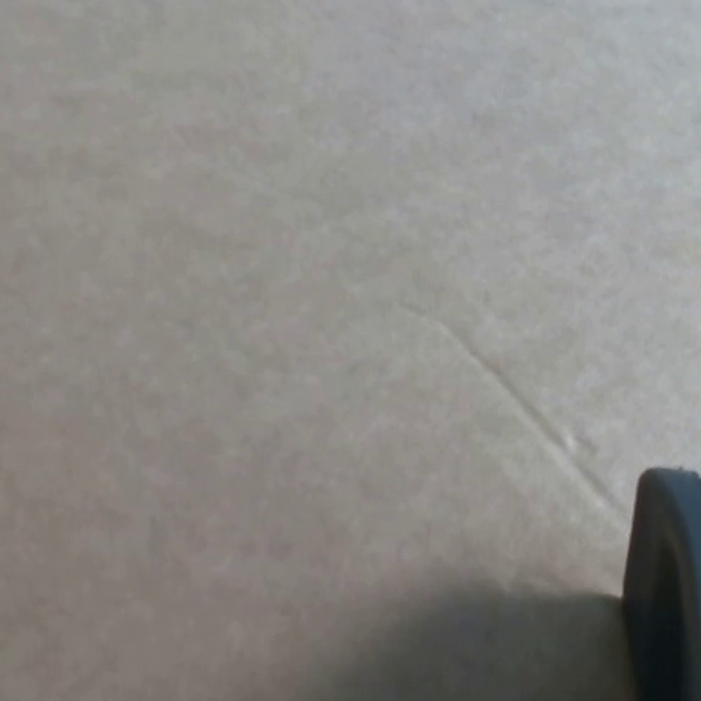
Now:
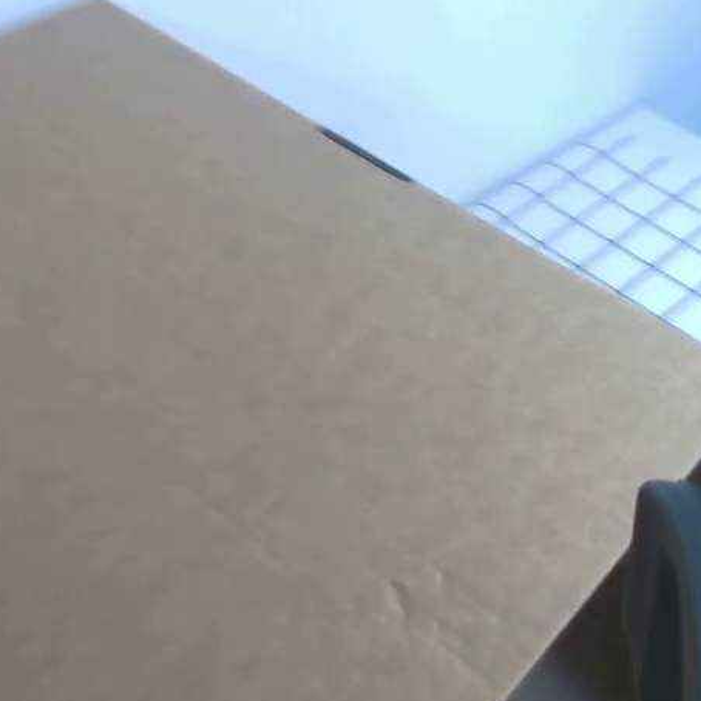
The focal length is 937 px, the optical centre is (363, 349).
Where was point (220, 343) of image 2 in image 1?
[514, 121]
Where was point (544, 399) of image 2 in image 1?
out of view
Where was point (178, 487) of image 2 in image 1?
[467, 348]
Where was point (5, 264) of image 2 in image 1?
out of view
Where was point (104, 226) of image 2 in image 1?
out of view
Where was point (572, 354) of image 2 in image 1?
out of view
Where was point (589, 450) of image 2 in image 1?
out of view
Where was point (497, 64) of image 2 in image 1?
out of view
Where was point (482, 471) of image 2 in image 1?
out of view
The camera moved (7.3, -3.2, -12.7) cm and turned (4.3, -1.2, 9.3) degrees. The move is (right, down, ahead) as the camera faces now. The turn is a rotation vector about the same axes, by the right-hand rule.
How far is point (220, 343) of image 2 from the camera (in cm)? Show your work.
In image 1: (514, 121)
Lens distortion: small
Without the rotation = (514, 121) rotated by (-4.3, 1.2, -9.3) degrees = (499, 171)
Shift in x = 499 - 220 = 279 px
Pixels from centre = 499 - 363 = 136 px
Depth = (focal length * move right - pixels from centre * move ahead) / shift = (937 * 7.3 - 136 * (-12.7)) / 279 = (6840.1 - (-1727.2)) / 279 = 8567.3 / 279 = 30.7 cm
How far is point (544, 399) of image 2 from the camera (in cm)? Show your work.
In image 1: out of view, so can't triangulate
Depth ~ 29.9 cm
